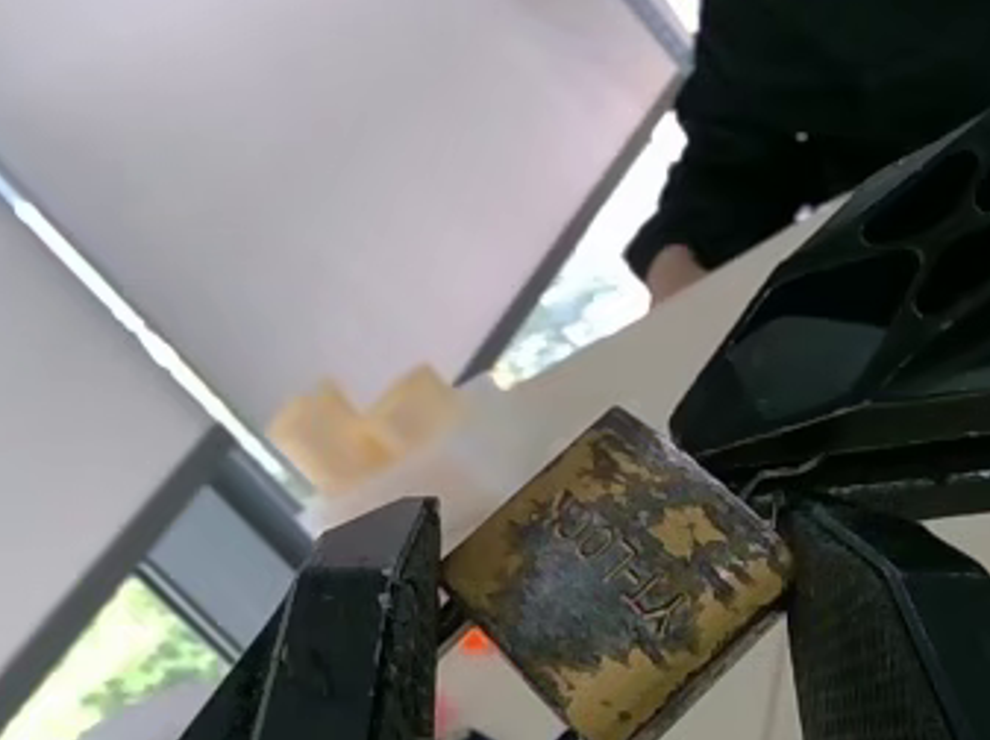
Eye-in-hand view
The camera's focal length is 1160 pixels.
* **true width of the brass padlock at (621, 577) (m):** 0.024
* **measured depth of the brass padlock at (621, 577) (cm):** 10.3
